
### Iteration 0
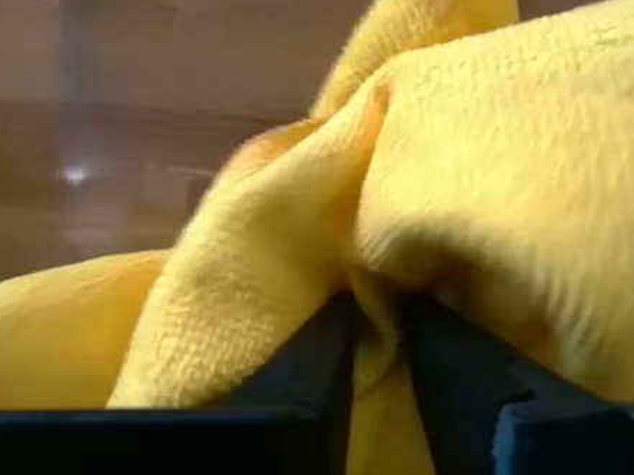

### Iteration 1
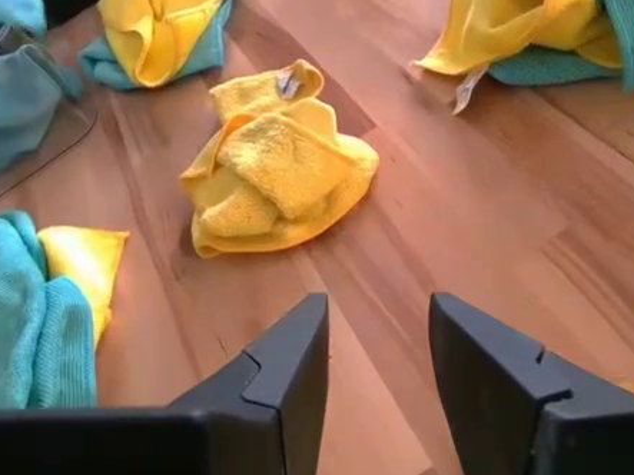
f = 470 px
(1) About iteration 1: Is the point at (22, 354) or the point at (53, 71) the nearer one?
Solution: the point at (22, 354)

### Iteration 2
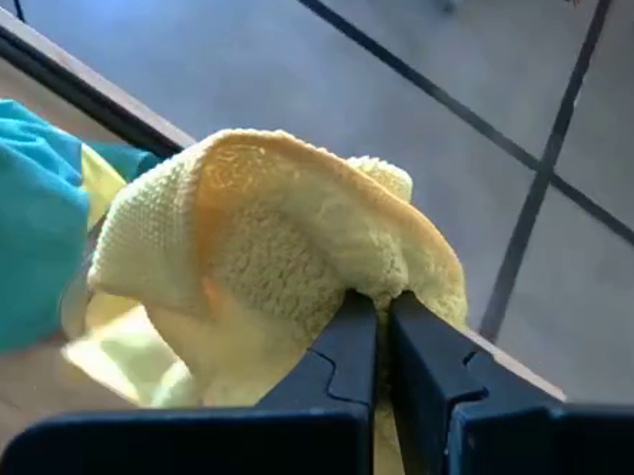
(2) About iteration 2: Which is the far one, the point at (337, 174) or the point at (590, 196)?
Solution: the point at (590, 196)
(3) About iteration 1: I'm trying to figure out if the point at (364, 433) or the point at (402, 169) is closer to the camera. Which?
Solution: the point at (364, 433)
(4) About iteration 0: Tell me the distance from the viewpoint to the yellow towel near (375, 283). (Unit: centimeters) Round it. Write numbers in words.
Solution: ten centimetres
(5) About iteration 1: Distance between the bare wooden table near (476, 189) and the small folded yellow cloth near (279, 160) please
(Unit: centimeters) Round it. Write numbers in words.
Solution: twelve centimetres
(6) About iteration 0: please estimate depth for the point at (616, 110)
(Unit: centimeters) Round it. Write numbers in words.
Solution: seven centimetres
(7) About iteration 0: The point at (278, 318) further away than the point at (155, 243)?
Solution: nope
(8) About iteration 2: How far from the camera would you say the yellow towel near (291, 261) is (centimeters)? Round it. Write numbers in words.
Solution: eleven centimetres
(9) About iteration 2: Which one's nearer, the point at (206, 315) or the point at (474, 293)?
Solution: the point at (206, 315)
